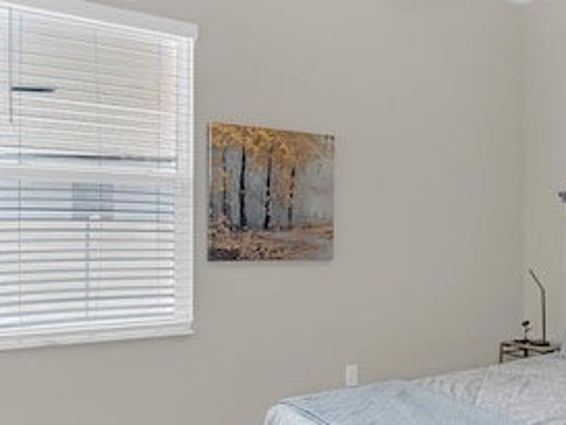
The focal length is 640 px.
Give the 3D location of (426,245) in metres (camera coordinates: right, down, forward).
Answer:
(0.90, 0.21, 3.90)

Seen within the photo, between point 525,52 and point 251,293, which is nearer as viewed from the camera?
point 251,293

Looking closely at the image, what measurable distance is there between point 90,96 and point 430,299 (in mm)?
2165

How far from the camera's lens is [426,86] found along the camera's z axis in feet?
12.9

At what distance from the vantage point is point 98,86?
325cm

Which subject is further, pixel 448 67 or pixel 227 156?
pixel 448 67

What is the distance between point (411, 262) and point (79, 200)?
72.2 inches

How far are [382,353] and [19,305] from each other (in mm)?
1864

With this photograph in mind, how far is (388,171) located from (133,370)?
1746mm

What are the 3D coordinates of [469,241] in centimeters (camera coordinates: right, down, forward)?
(123, 19, 404)

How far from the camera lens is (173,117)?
11.1ft

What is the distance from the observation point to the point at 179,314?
3.33 metres

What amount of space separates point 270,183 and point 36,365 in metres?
1.35

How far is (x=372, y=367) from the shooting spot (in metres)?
3.72

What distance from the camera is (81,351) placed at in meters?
3.15

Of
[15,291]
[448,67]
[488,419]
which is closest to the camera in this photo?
[488,419]

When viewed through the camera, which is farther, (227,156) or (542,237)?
(542,237)

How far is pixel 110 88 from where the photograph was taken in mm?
3274

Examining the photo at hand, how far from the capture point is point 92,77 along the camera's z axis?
10.6 feet

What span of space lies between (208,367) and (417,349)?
1.28 metres

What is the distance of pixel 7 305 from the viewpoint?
3060 millimetres

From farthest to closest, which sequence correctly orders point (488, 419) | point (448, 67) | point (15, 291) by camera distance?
point (448, 67) > point (15, 291) > point (488, 419)

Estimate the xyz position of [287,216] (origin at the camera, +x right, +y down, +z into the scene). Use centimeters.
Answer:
(5, 3, 353)
